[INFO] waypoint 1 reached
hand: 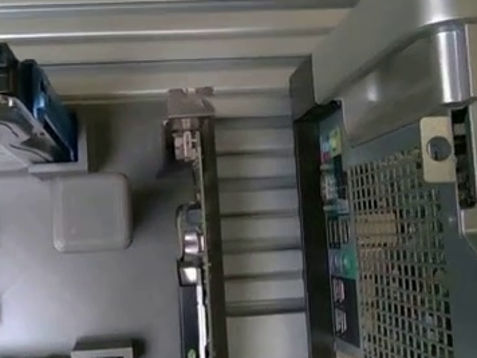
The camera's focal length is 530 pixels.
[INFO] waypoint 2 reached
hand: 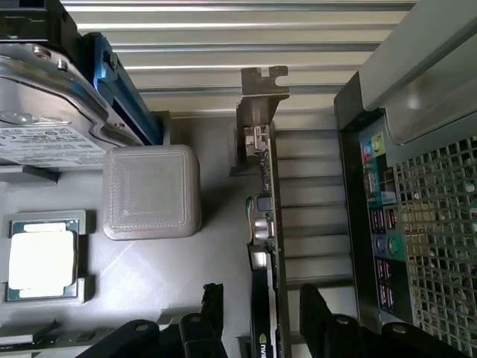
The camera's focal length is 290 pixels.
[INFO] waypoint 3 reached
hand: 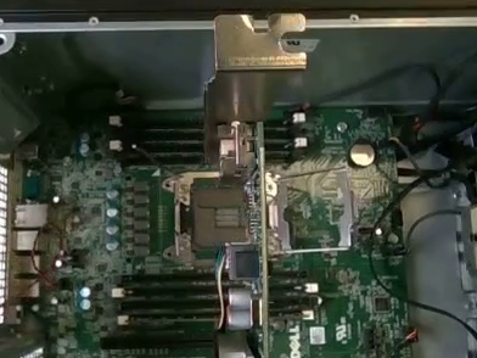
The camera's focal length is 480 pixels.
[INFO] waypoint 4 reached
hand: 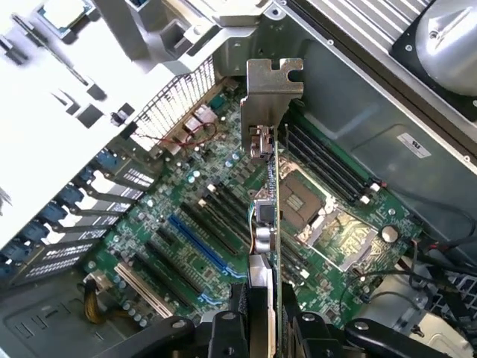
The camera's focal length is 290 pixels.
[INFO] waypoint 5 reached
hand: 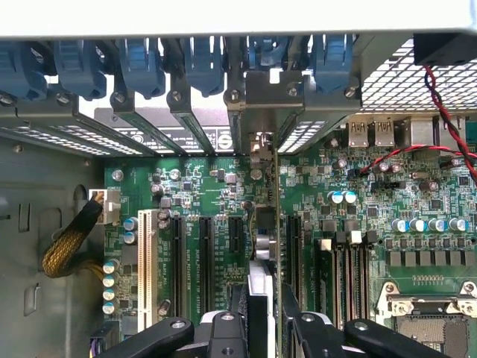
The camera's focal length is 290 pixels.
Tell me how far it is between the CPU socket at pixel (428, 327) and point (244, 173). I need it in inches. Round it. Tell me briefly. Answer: Best guess: 7 inches.
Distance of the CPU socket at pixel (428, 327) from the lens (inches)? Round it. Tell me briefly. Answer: Estimated at 8 inches.
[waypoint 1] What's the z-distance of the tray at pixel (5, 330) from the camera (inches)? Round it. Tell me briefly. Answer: Maybe 12 inches.
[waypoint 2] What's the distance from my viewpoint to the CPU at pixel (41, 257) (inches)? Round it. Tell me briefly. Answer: Estimated at 8 inches.
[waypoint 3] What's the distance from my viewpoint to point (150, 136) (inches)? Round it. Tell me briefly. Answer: Its depth is about 15 inches.
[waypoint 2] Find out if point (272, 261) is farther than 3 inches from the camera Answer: yes
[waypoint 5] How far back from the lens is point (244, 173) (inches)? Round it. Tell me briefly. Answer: Around 8 inches.
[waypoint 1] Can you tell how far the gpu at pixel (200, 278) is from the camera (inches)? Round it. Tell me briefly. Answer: About 10 inches.
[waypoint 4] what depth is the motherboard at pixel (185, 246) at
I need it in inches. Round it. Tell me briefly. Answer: The motherboard at pixel (185, 246) sits about 14 inches away.
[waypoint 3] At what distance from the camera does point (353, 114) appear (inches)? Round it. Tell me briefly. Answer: Point (353, 114) sits about 16 inches away.
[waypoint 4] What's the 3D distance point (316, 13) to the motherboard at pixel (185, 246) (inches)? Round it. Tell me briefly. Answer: Around 11 inches.
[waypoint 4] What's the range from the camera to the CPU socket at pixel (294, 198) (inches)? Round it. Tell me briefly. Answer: It's 14 inches away.
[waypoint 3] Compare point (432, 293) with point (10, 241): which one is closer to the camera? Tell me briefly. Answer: Point (10, 241), by the look of it.
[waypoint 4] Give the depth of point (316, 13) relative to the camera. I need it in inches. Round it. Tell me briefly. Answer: It's roughly 9 inches from the lens.
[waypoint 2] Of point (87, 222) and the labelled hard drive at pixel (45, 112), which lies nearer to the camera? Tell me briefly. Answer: The labelled hard drive at pixel (45, 112), I think.
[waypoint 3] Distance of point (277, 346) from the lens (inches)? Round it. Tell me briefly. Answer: I'd estimate 15 inches.
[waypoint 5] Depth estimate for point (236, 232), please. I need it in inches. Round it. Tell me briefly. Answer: It's about 8 inches away.
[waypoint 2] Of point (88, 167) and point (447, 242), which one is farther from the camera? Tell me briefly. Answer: Point (88, 167) is deeper.
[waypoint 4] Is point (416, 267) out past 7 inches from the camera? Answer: yes
